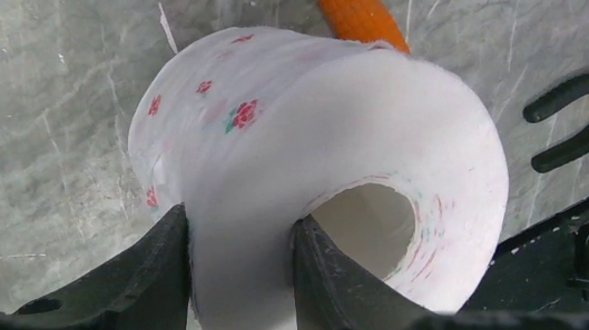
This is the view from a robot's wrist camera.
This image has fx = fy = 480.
- Looking at the image, is the white paper towel roll at pixel column 293, row 126 situated on the gripper's left or right?
= right
- In the direction the fingers point, how far is the white paper towel roll at pixel column 293, row 126 ahead of the jaws? Answer in cm.
= 0.7
- Compute the distance along the gripper's forward axis from the finger tips to the orange screwdriver at pixel column 355, row 10. Answer in cm.
= 11.9
- Exercise: find the lateral displacement from the fingertips to the orange screwdriver at pixel column 355, row 10. Answer in cm. Count left as positive.
= -4.7
